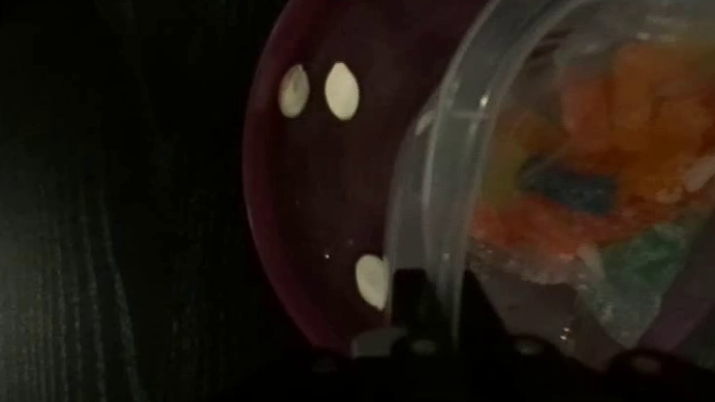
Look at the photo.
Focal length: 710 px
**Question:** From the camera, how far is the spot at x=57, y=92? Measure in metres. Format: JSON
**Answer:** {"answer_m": 0.233}

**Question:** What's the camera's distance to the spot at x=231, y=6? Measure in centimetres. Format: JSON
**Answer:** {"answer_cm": 24.0}

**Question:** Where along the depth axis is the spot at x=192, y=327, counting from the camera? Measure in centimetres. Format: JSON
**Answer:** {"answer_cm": 25.3}

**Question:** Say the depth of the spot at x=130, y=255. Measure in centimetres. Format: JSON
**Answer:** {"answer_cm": 24.6}

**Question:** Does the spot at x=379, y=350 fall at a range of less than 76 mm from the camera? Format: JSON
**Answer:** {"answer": false}

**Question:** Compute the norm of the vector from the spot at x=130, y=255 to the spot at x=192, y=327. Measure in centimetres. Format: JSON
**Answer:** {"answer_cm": 3.5}

